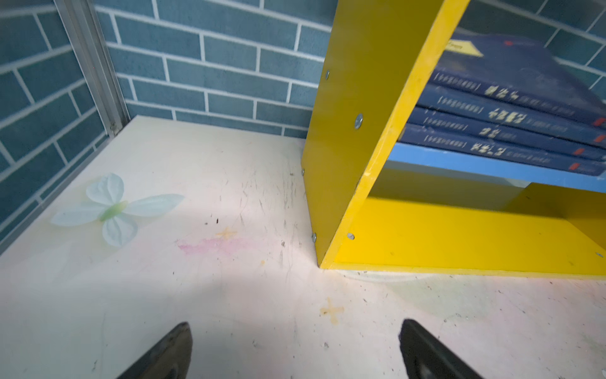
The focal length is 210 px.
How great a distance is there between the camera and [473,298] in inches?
9.71

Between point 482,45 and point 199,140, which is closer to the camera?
point 482,45

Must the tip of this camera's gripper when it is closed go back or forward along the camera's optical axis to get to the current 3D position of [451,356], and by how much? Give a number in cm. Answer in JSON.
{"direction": "back", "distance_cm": 2.3}

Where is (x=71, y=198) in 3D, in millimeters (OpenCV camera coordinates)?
(-253, -6, 240)

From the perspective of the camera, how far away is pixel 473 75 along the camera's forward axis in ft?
0.447

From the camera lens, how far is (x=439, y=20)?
3.94 inches

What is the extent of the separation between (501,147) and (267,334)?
0.716 feet

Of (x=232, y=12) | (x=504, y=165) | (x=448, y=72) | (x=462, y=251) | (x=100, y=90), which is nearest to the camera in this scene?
(x=448, y=72)

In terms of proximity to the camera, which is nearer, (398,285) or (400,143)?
(400,143)

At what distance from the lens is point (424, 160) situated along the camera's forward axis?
0.491 feet

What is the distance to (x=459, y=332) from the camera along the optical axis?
21.4 cm

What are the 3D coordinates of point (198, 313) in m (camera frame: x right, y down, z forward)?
(-0.082, 0.086, 0.179)

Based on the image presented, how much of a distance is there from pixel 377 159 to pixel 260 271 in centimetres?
14.9

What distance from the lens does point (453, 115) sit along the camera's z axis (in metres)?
0.134

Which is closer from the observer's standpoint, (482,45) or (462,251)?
(482,45)

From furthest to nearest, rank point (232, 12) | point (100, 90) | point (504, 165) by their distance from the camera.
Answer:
point (100, 90) > point (232, 12) > point (504, 165)

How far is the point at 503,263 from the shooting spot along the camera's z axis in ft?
0.924

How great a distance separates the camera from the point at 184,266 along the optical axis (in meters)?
0.206

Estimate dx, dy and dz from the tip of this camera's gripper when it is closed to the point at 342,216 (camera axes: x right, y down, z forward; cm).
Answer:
(4.0, -3.9, 8.9)

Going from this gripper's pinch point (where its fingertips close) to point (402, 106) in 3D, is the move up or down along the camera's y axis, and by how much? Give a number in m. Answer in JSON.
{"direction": "up", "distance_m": 0.104}

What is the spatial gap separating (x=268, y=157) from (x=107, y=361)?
290 millimetres

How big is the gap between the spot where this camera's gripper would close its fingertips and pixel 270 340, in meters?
0.099

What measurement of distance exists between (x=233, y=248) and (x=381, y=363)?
169 millimetres

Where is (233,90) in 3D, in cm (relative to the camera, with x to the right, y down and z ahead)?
(-11.8, -19.7, 39.8)

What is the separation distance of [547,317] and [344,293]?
9.97 inches

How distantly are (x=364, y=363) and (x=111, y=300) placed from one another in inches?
8.47

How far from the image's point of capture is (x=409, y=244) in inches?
10.63
